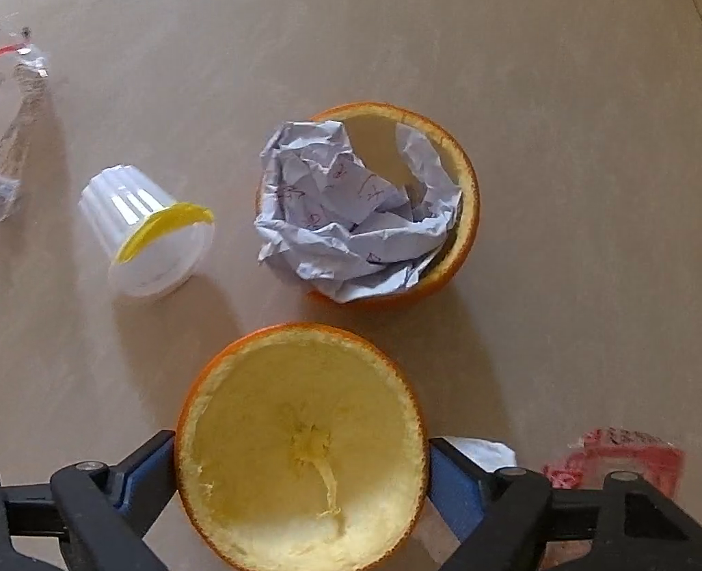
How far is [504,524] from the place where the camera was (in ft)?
0.235

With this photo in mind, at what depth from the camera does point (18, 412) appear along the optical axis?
0.575 ft

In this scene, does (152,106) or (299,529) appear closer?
(299,529)

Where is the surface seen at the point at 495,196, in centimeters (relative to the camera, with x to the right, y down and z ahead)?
(6.1, -3.8, 20.5)

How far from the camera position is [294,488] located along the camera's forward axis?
0.391 feet

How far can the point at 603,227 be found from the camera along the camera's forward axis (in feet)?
0.676

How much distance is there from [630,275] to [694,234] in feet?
0.170

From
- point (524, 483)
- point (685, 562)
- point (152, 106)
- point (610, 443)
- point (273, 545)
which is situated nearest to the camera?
point (685, 562)

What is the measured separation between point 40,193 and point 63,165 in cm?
1.7

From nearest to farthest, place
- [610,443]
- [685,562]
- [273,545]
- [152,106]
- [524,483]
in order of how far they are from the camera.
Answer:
[685,562]
[524,483]
[273,545]
[610,443]
[152,106]

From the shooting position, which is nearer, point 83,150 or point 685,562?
point 685,562

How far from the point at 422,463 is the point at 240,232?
122 millimetres

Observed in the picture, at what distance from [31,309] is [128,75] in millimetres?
117

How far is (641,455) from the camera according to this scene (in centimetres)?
17.4

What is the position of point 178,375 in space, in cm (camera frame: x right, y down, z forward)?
(-6.7, 3.4, 18.6)

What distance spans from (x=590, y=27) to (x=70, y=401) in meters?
0.318

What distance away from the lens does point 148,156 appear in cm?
20.2

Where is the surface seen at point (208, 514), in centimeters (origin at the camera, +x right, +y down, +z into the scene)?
(-3.4, 5.5, 11.0)

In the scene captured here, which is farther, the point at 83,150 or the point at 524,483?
the point at 83,150

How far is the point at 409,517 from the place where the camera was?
11.2 cm

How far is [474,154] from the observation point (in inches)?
8.22

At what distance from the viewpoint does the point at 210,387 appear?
0.113 m

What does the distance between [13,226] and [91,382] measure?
82mm
